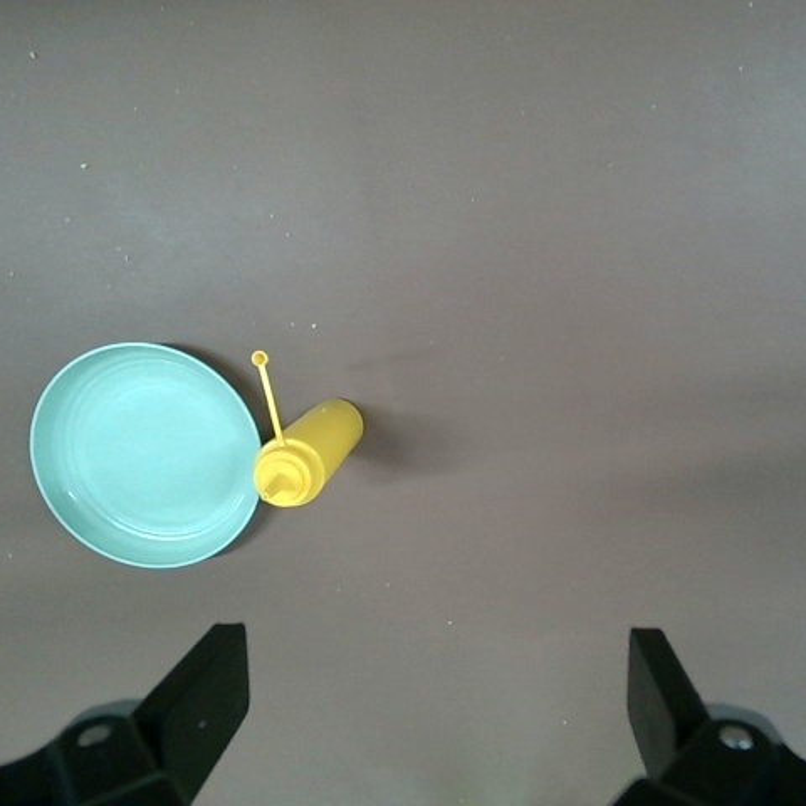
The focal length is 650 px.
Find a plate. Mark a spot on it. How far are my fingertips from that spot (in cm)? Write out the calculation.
Where the fingertips would meet: at (445, 642), depth ≈ 16.4 cm
Plate: at (145, 440), depth ≈ 56.5 cm
Ahead = object depth - fingertip depth = 56.5 - 16.4 = 40.1 cm
Right of the fingertips ≈ -28.9 cm
Down from the fingertips ≈ -2.9 cm
Straight-line distance = √(ahead² + right² + down²) = √(40.1² + (-28.9)² + (-2.9)²) = 49.5 cm
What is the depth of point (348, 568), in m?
0.592
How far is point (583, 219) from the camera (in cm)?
52.9
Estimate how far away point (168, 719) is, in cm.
11.4
